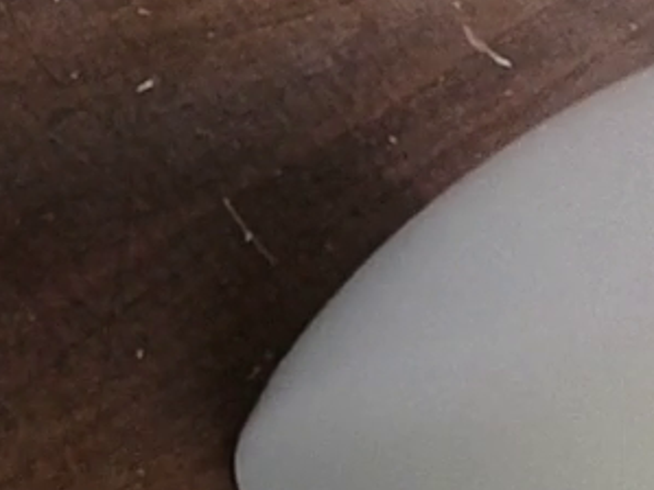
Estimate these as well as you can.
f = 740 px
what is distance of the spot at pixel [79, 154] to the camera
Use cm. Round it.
16
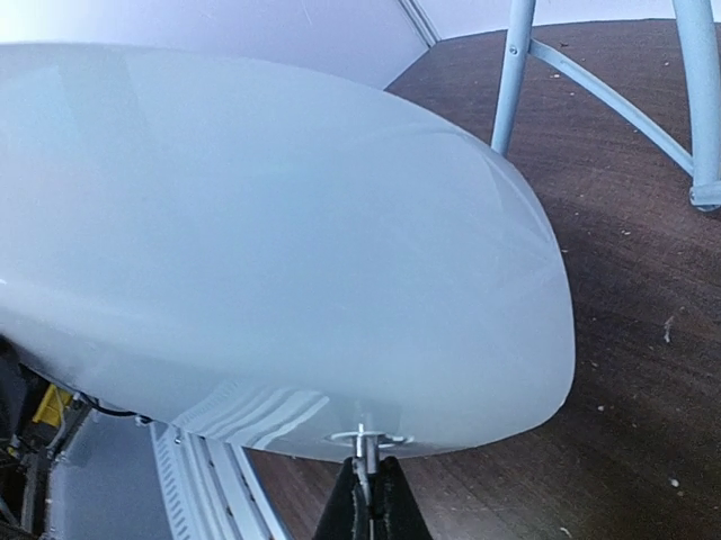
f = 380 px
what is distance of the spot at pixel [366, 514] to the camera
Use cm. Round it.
7
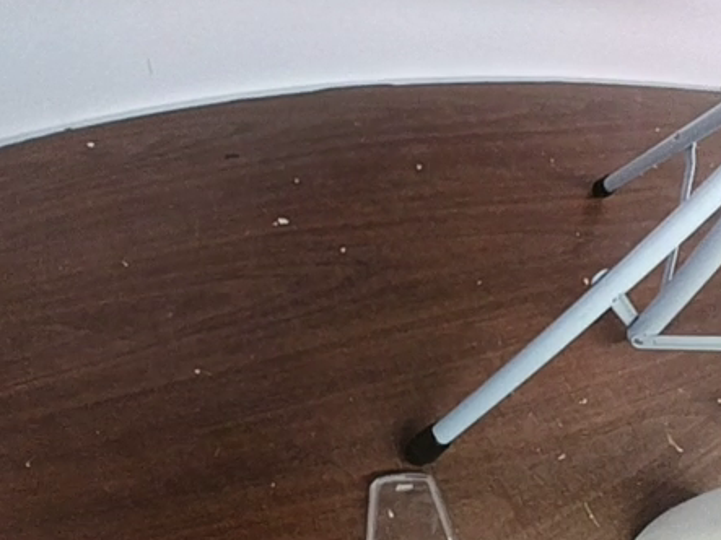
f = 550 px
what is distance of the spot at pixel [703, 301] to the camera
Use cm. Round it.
43
